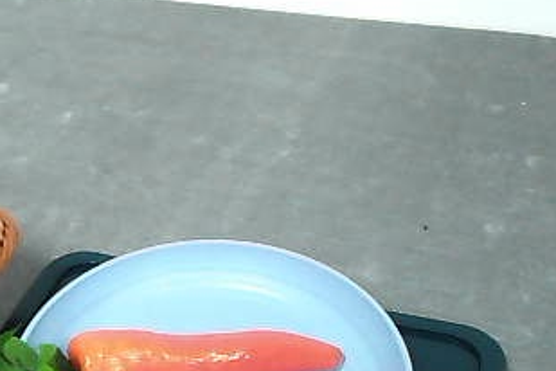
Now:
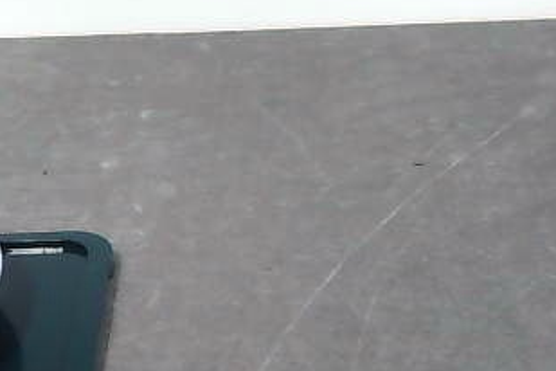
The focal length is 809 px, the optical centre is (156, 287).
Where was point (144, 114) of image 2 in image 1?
[531, 161]
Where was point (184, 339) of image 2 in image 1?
out of view
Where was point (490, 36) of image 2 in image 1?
out of view
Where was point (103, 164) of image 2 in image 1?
[487, 228]
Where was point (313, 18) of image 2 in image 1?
out of view
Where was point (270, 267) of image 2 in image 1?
out of view
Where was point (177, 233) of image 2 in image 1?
out of view
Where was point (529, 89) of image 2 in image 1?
out of view
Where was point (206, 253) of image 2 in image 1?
out of view
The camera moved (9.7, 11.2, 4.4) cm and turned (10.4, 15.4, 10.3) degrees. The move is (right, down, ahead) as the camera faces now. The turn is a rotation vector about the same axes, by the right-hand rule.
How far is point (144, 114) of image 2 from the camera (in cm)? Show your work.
Same point in image 1: (531, 161)
Lens distortion: small
With the camera's turn undone = (531, 161) rotated by (-10.4, -15.4, -10.3) degrees = (275, 273)
Disparity in y = 273 - 114 = 159 px
Pixels from centre = 273 - 287 = -14 px
Depth = (focal length × move down - pixels from centre × move ahead) / disparity = (809 × 11.2 - (-14) × 4.4) / 159 = (9060.8 - (-61.6)) / 159 = 9122.4 / 159 = 57.4 cm
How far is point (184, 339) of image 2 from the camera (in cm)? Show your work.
Same point in image 1: out of view, so can't triangulate
Depth by eye ≈ 35.2 cm
